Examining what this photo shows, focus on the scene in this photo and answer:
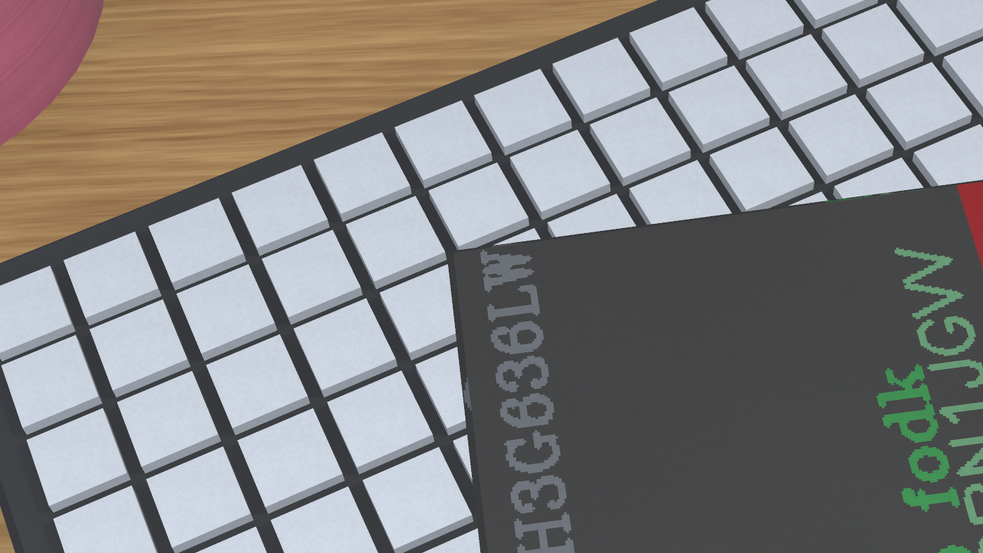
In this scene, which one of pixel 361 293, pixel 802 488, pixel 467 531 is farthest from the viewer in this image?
pixel 361 293

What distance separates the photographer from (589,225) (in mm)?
368

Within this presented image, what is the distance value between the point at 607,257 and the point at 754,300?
0.69 inches

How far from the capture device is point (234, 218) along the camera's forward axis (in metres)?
0.380

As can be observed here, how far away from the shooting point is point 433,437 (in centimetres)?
34.7

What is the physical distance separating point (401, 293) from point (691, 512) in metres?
0.183

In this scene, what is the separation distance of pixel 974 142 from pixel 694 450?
0.204 meters

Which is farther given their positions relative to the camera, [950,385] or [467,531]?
[467,531]

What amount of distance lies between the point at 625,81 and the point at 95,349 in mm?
127

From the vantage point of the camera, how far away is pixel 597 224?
1.206 ft

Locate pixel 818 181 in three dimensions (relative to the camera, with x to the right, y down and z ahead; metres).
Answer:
(0.069, -0.020, 0.373)

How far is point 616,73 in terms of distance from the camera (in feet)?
1.276

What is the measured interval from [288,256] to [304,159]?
27 mm

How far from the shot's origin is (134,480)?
0.347 m

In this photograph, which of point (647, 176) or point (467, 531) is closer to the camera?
point (467, 531)

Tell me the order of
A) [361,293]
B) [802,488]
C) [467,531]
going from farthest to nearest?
[361,293] > [467,531] > [802,488]

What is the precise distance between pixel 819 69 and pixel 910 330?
0.198m

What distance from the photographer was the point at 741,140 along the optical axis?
0.380 metres

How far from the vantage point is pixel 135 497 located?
342mm

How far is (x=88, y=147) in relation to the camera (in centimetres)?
41.1

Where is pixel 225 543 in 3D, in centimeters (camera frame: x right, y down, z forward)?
(-5.0, 5.1, 33.5)

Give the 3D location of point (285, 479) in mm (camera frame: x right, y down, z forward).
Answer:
(-40, 39, 341)
